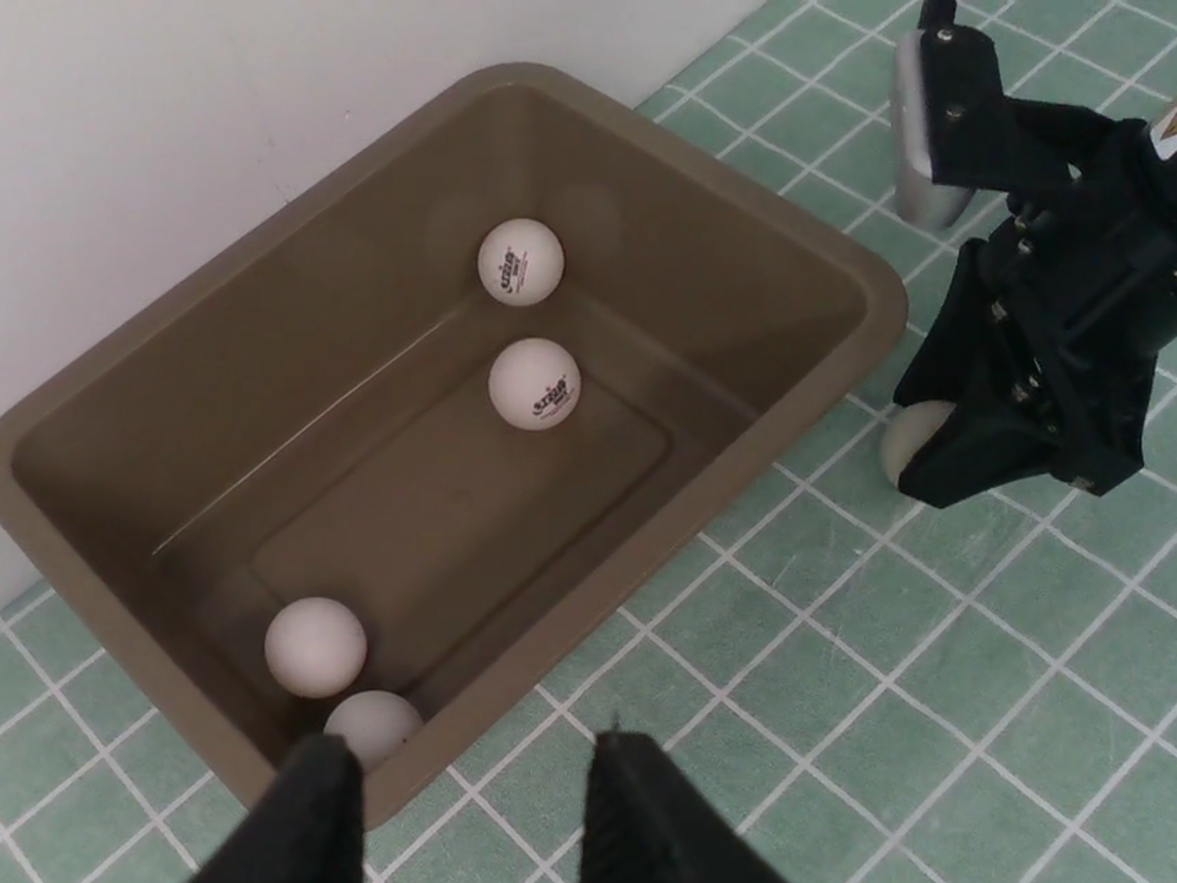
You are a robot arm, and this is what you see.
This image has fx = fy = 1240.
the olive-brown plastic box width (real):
0.303 metres
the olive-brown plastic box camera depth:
0.574 metres
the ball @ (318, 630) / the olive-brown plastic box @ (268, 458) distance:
0.117 metres
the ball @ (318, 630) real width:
0.039 metres
